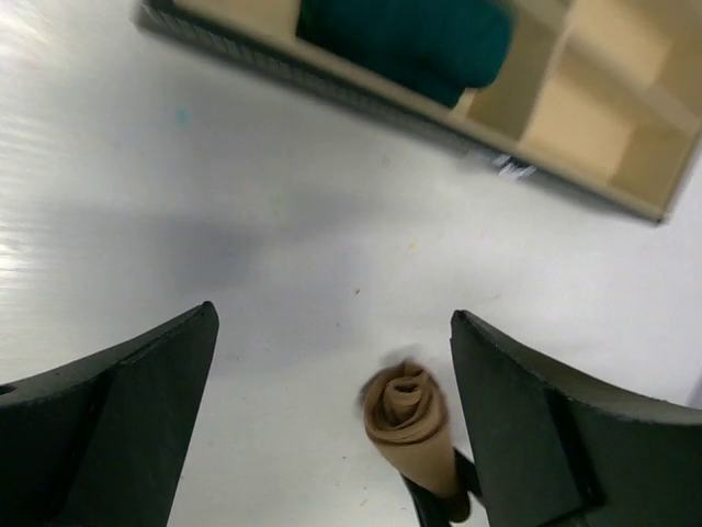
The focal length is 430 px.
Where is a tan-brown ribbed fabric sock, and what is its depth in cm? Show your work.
Position in the image: (406, 412)
Endpoints: (382, 453), (449, 437)
Size in pixels = √((449 − 382)² + (453 − 437)²) = 69 px
Physical size ≈ 4.2 cm
Distance = focal length × physical size ÷ size in pixels = 430 × 4.2 ÷ 69 = 26.2 cm
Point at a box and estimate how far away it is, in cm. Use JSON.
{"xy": [593, 101], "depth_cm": 29.3}
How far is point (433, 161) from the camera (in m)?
0.252
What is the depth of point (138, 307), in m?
0.199
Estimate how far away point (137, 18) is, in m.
0.161
